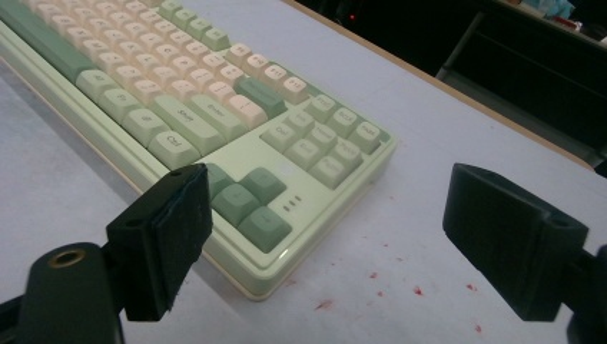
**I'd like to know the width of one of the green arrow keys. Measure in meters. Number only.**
0.017

